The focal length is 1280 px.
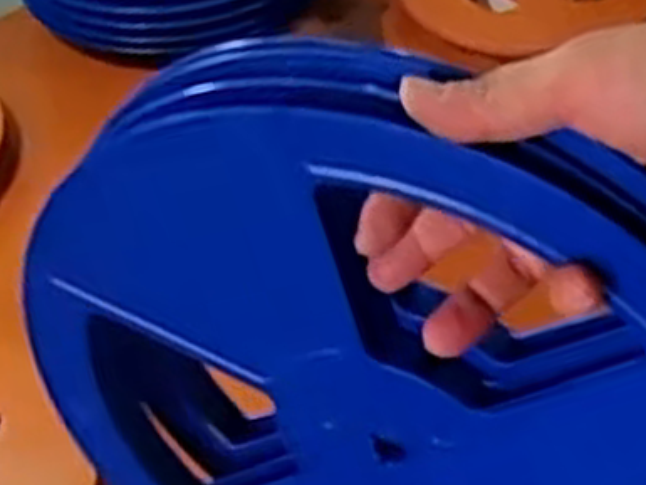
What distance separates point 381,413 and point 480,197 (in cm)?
12.9

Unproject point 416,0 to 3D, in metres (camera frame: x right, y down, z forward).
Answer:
(0.094, -0.242, 1.264)

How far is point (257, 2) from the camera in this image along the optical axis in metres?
1.215

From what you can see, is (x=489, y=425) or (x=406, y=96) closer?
(x=406, y=96)

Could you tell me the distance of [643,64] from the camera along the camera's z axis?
37.1 centimetres

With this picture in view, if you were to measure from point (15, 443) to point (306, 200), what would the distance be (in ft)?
1.743

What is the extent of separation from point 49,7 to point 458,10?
0.394 metres

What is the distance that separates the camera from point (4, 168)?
3.970 feet

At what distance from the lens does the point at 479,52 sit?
123.0 centimetres

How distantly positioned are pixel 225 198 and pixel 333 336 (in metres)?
0.067

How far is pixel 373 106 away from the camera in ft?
1.330

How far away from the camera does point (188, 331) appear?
0.510 m

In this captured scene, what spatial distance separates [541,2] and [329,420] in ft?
2.693

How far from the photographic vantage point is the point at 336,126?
1.341 ft

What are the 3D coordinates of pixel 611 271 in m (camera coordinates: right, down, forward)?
(0.092, 0.009, 0.403)

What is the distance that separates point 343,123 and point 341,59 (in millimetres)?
26

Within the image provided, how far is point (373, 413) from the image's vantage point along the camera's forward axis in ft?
1.643

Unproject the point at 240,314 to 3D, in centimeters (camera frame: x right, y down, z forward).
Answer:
(-3.1, 2.7, 48.9)

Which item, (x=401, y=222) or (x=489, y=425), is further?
(x=489, y=425)

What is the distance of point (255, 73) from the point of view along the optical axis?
436 millimetres
